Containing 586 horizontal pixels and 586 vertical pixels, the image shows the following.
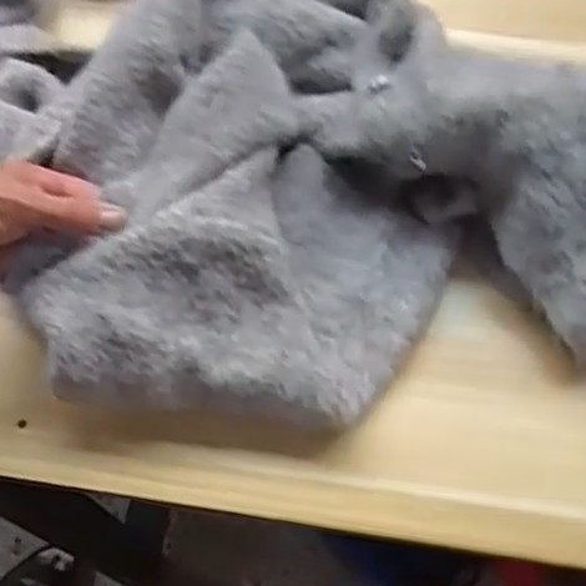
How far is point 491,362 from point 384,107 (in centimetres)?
18.4

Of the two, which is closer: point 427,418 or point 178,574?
point 427,418

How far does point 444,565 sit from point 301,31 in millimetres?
785

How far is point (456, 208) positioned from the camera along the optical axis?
56.4 cm

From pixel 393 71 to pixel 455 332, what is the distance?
0.589ft

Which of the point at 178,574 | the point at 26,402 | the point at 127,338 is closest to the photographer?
the point at 127,338

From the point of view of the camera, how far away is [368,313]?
1.776 feet

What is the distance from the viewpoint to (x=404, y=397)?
0.531m

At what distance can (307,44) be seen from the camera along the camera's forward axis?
59.9cm

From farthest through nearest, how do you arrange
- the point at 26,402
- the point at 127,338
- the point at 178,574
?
the point at 178,574 → the point at 26,402 → the point at 127,338

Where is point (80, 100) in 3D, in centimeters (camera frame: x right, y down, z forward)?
(-13.4, -12.0, 54.9)

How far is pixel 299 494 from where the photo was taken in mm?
501

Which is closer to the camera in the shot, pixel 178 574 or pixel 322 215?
pixel 322 215

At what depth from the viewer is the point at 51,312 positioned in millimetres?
489

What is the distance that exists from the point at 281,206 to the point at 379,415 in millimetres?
157

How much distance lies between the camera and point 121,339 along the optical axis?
0.491 meters

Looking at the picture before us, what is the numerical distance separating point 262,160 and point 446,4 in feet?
1.078

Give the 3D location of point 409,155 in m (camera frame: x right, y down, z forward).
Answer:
(0.078, -0.090, 0.552)

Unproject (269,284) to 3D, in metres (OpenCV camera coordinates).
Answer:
(-0.014, -0.004, 0.516)

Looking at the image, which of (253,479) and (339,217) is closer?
(253,479)

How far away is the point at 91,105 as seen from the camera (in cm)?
54.4

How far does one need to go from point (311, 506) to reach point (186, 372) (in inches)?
4.49

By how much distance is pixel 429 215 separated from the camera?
1.871 ft
